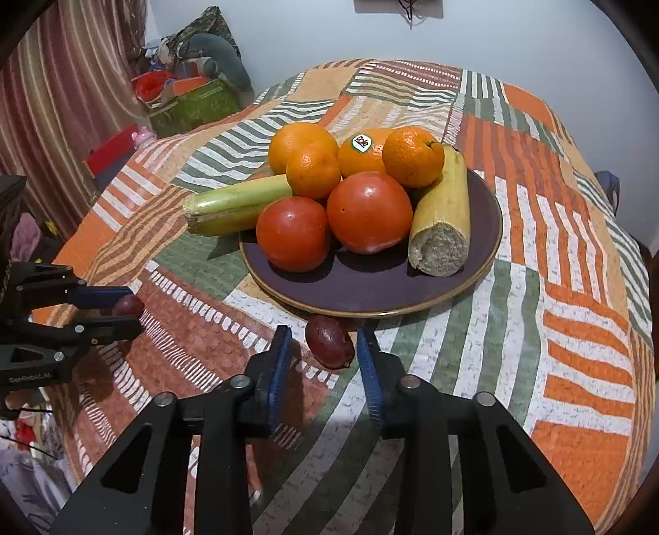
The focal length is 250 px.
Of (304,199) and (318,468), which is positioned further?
(304,199)

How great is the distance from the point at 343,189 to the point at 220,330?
4.19 inches

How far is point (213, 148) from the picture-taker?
1.012ft

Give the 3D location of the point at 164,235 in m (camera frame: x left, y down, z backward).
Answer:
(0.156, -0.037, -0.216)

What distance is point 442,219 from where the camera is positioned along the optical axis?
0.369 ft

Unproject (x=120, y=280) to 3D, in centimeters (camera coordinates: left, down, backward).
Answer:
(18.4, 0.7, -17.9)

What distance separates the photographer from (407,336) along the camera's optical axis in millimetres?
120

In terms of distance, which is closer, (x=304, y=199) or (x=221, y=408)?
(x=221, y=408)

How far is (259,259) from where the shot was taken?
164 mm

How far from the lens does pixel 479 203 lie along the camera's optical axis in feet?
0.500

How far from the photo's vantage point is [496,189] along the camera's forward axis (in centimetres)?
17.8

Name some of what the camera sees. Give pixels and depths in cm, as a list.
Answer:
- patchwork cloth [536,255]: 13.4 cm
- dark purple plate [371,288]: 13.9 cm

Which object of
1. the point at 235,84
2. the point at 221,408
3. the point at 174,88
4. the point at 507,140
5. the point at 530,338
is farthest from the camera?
the point at 235,84

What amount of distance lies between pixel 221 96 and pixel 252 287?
5.211 feet

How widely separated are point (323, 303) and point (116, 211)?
13.21 inches

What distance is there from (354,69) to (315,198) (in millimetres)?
444

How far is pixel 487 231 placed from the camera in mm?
135

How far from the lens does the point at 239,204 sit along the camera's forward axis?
0.156 meters
